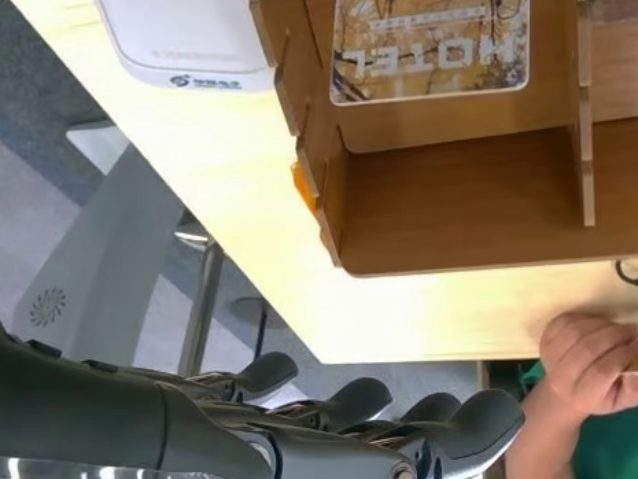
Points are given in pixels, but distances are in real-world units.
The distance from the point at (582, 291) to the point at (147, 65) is 40.1 cm.
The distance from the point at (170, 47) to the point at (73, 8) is 6.4 cm.
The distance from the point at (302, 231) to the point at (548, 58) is 28.2 cm.
